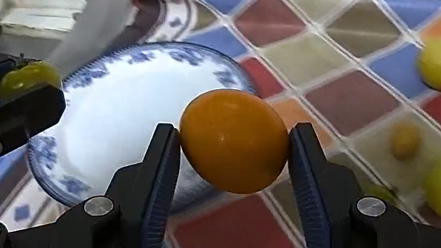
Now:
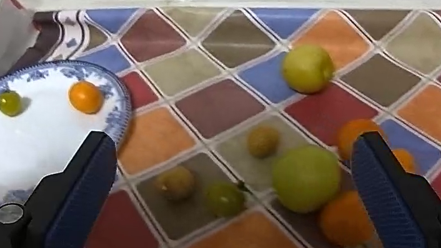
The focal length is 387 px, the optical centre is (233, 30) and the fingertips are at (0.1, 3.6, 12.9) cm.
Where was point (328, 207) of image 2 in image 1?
out of view
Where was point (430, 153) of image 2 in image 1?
out of view
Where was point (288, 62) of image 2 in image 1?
[427, 56]
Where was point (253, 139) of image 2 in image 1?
[398, 138]
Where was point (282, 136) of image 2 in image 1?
[422, 135]
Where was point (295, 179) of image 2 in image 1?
out of view
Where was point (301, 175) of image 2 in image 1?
out of view
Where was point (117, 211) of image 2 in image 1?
[249, 216]
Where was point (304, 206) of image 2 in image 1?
out of view
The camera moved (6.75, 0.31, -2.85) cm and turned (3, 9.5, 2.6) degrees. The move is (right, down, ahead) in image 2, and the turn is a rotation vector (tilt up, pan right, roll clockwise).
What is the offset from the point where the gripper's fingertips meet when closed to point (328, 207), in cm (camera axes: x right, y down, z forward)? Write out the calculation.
Same point in image 1: out of view, so can't triangulate
Estimated depth: about 23.1 cm
Right of the camera: about 6.3 cm
Down from the camera: about 11.6 cm
Offset = (right, down, depth) - fingertips = (6.3, 11.6, 23.1) - (0.1, 3.6, 12.9) = (6.2, 8.0, 10.2) cm
Is that point where the fingertips would close? no
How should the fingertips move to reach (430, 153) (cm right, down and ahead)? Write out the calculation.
Same point in image 1: out of view, so can't triangulate
Estimated depth: about 28.8 cm
Right of the camera: about 16.8 cm
Down from the camera: about 10.5 cm
Offset = (right, down, depth) - fingertips = (16.8, 10.5, 28.8) - (0.1, 3.6, 12.9) = (16.7, 6.9, 15.9) cm
Is that point where the fingertips would close? no
